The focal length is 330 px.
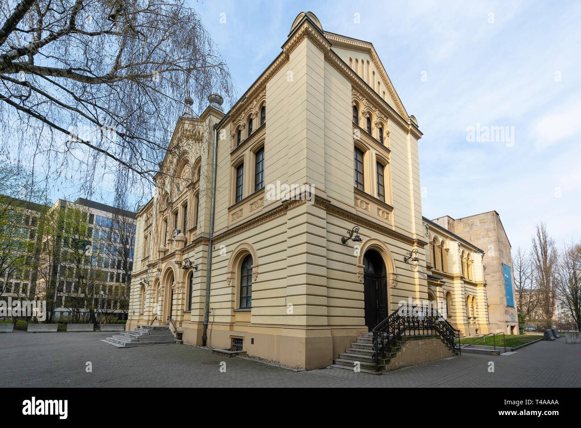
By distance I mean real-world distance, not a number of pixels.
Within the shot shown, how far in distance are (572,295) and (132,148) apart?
4182cm

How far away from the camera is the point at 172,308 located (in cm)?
2180

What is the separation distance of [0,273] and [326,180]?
2930 cm

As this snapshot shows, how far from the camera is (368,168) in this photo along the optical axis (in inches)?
597

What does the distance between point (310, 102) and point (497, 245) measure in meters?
35.0

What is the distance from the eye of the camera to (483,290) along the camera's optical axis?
31547 millimetres

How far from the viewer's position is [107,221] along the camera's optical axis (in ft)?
22.9

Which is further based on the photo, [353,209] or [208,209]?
[208,209]

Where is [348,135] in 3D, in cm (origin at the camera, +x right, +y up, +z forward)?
(249, 339, 1402)

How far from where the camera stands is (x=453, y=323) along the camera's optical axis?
89.4ft

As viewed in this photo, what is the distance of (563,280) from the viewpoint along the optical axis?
35719 mm

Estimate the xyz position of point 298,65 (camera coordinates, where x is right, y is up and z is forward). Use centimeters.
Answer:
(31, 581, 1278)

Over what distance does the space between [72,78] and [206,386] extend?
7.18 meters

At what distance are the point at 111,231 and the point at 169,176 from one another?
1531mm

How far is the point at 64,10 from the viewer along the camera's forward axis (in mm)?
5426

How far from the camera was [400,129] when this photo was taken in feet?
59.8

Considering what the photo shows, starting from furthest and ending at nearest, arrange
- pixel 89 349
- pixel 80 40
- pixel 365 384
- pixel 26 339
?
1. pixel 26 339
2. pixel 89 349
3. pixel 365 384
4. pixel 80 40

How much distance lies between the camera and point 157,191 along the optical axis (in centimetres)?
732

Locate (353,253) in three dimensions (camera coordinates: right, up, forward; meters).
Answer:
(2.44, -1.55, 12.66)

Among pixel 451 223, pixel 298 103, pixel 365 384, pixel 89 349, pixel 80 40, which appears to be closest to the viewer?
pixel 80 40

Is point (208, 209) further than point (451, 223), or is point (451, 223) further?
point (451, 223)

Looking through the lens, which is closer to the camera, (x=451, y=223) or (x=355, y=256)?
(x=355, y=256)

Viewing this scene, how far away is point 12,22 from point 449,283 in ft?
98.6
